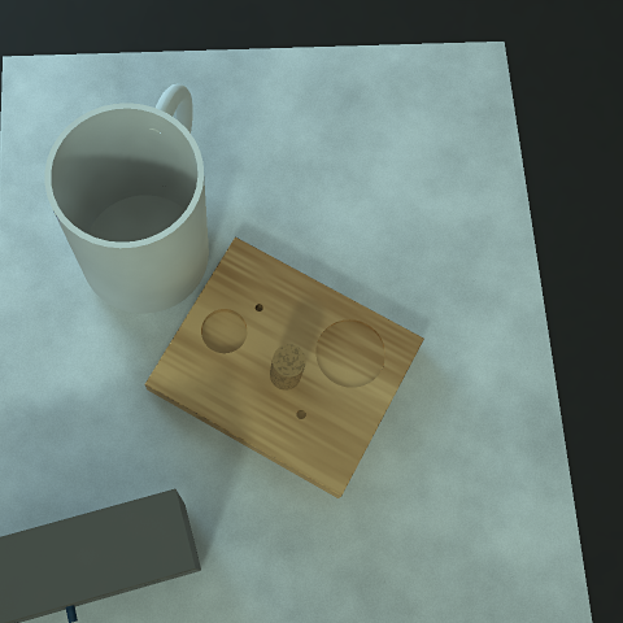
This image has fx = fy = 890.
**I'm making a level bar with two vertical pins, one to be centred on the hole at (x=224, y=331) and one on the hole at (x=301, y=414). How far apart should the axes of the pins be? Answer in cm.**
6.4

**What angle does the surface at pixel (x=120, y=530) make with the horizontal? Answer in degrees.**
0

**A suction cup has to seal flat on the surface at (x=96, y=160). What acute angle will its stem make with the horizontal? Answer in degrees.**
0

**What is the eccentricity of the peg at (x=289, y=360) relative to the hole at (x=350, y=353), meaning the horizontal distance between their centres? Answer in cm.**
3.9

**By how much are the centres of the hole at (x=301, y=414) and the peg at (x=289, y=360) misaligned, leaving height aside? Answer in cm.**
2.4

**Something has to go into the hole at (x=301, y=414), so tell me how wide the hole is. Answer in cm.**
0.5

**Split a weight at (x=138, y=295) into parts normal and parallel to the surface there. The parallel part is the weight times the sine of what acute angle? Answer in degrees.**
90

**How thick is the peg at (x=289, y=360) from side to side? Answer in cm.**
1.7

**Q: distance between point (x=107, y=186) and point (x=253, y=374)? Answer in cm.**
13.7

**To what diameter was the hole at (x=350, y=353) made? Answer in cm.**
3.9

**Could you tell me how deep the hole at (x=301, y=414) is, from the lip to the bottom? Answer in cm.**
0.3

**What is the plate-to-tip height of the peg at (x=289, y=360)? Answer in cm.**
3.4

